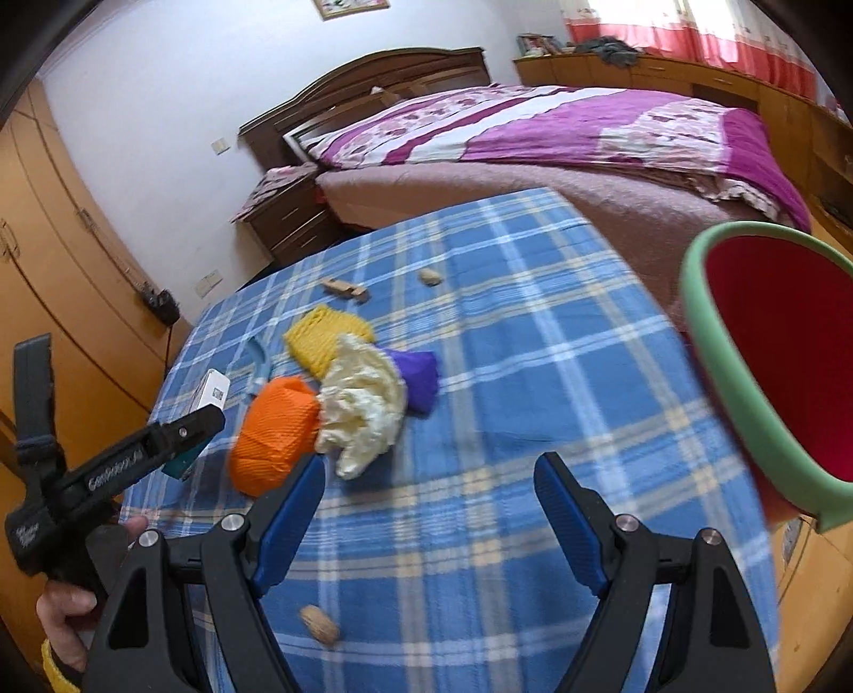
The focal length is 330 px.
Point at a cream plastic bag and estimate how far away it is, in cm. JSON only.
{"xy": [362, 395], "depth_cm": 16.1}
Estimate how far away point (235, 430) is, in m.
0.245
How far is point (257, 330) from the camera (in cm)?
34.3
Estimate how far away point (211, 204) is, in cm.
139.5
